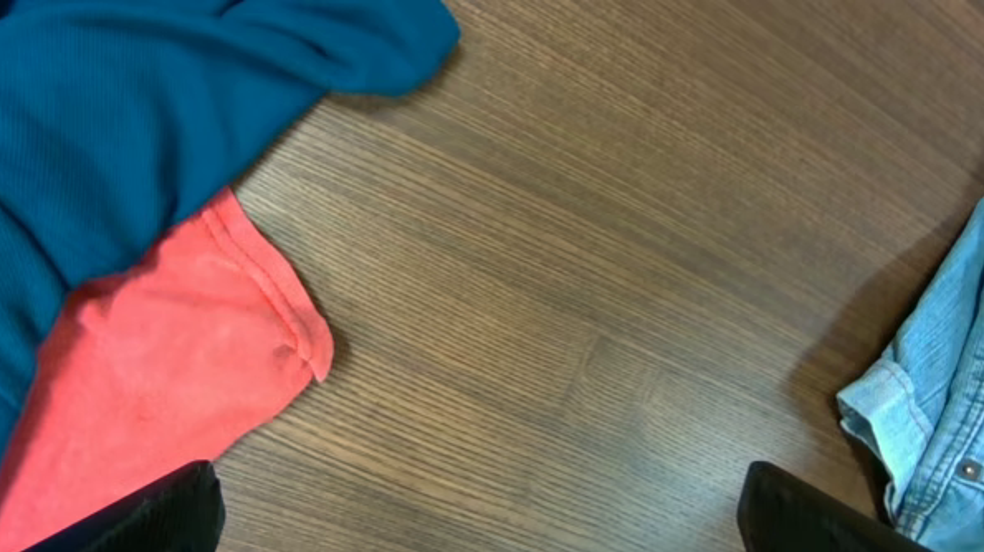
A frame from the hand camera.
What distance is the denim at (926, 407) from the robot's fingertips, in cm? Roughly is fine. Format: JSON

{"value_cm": 29}

